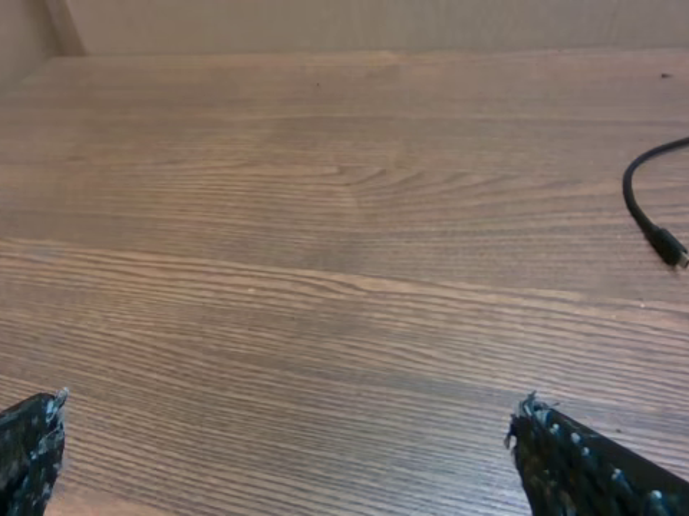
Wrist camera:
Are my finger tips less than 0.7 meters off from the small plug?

yes

